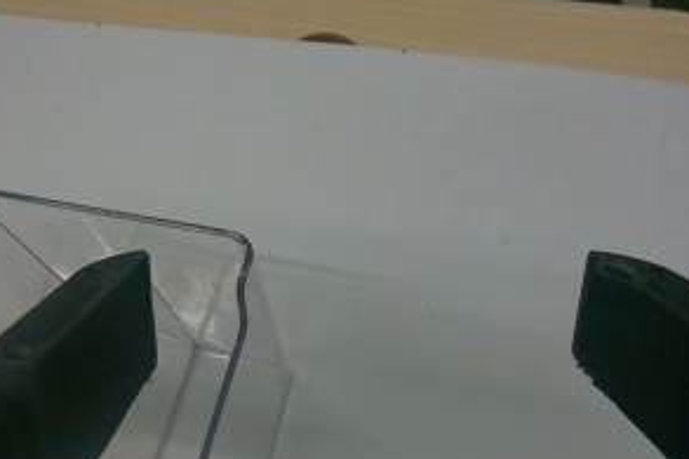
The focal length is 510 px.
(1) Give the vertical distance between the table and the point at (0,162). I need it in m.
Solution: The point at (0,162) is 0.000 m above the table.
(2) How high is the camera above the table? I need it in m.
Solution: The camera is 0.205 m above the table.
